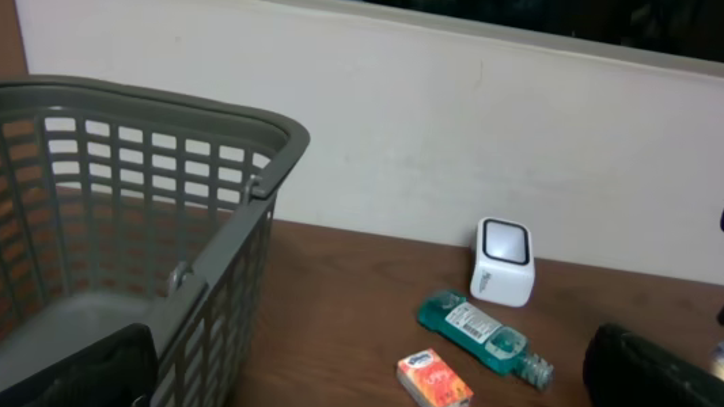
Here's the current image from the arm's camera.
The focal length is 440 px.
pixel x=473, y=15 depth (m): 0.682
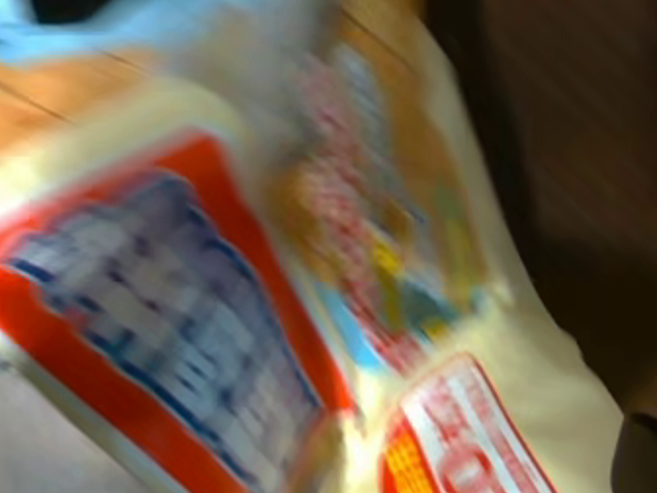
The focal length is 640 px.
pixel x=626, y=67 depth (m): 0.142
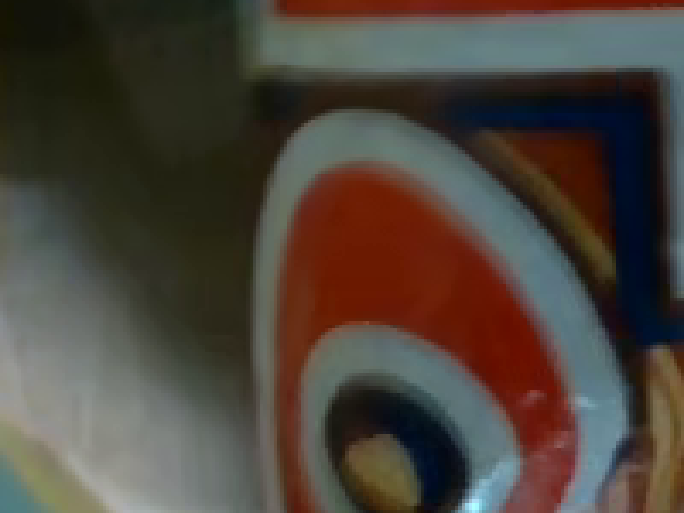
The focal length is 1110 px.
pixel x=200, y=463 depth (m): 0.094
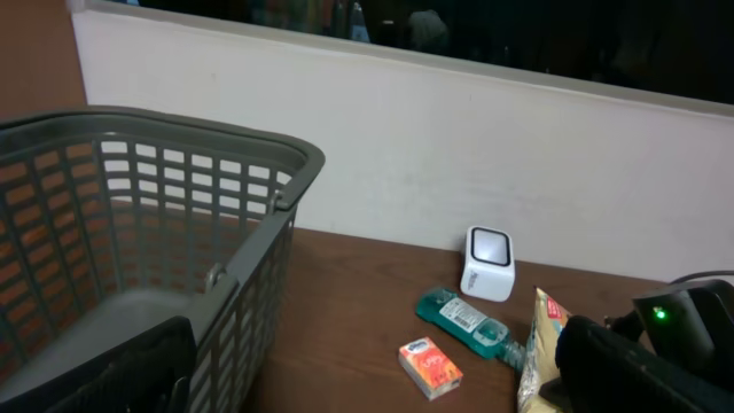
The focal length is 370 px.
pixel x=418, y=367 depth (m): 0.473
